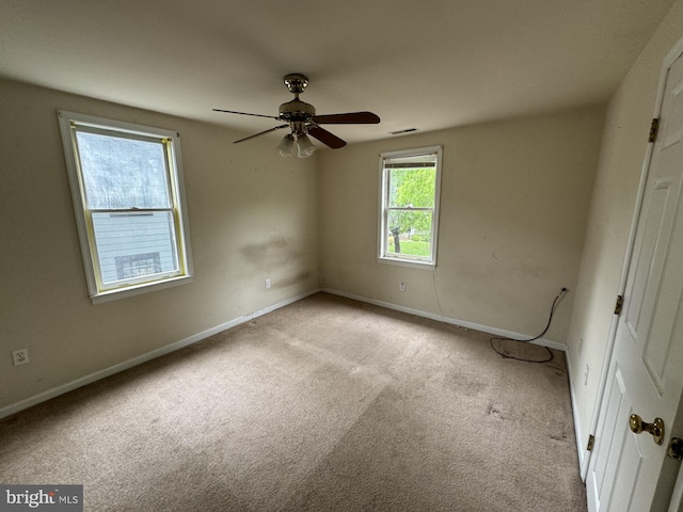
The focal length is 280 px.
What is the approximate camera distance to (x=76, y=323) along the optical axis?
2314 mm

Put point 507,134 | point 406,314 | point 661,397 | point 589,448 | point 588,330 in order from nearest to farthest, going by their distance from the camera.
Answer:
point 661,397, point 589,448, point 588,330, point 507,134, point 406,314

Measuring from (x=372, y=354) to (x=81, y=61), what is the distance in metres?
3.06

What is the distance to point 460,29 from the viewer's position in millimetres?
1355

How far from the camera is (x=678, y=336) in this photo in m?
0.75

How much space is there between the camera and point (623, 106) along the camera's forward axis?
180 cm

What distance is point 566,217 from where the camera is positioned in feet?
8.75

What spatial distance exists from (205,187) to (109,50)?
159cm

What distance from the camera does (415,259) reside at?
377cm

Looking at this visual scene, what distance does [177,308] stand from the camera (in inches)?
117

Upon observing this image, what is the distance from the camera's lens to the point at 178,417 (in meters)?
2.03

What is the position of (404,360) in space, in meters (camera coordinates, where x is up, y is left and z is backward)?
(-1.02, -0.62, -2.75)

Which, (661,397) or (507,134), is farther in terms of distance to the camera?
(507,134)

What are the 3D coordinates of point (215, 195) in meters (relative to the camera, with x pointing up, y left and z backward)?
(0.67, 1.41, -3.14)

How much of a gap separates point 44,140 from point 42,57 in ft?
2.39

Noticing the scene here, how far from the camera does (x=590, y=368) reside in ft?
5.80

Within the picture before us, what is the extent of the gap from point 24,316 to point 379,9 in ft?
9.96

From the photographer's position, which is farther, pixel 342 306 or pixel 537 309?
pixel 342 306

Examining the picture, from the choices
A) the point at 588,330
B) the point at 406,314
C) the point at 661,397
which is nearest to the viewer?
the point at 661,397

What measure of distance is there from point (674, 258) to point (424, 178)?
2.87 metres

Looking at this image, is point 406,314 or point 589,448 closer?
point 589,448

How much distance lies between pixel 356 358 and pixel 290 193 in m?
2.45

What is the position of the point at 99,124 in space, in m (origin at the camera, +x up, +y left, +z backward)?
(1.08, 1.97, -2.30)
